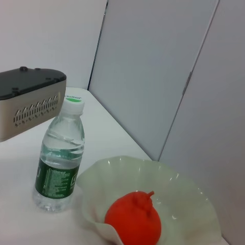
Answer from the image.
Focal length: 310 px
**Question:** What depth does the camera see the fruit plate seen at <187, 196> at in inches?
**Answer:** ~20.6 inches

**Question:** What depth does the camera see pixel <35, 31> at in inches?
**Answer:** ~32.4 inches

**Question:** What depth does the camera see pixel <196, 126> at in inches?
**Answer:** ~22.6 inches

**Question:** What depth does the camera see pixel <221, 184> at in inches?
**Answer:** ~20.7 inches

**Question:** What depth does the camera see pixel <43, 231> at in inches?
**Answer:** ~16.9 inches

